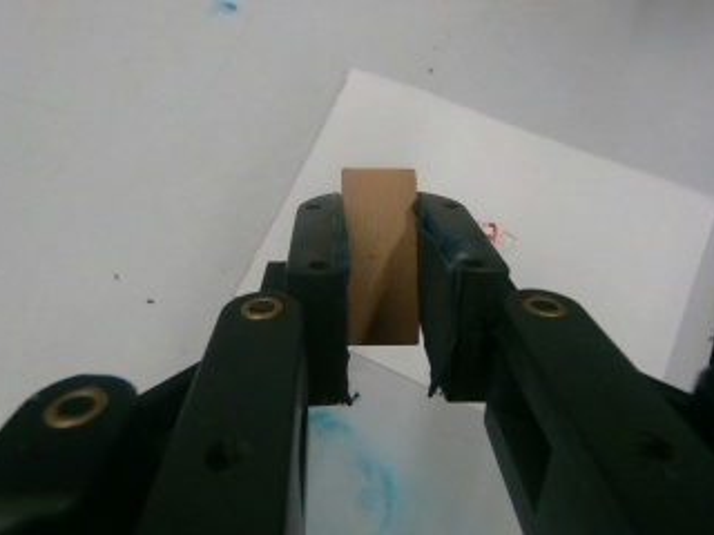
- How far into the scene is the small wooden block at pixel x=380, y=253, counting from the camera (mm)? Answer in JSON.
- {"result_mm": 98}
- What's the distance to the spot at pixel x=195, y=45 from the camera position (mm)? Answer in JSON.
- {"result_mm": 217}
- Farther one, the spot at pixel x=199, y=103 or the spot at pixel x=416, y=513? Answer in JSON.
- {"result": "spot at pixel x=199, y=103"}
- Calculate the distance from the spot at pixel x=195, y=45 to the spot at pixel x=199, y=103. (Unit: mm) Answer in JSON.
- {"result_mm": 31}
- What's the spatial distance between the spot at pixel x=148, y=186 and the small wooden block at pixel x=380, y=253 (mm)? Answer in JSON.
- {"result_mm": 140}
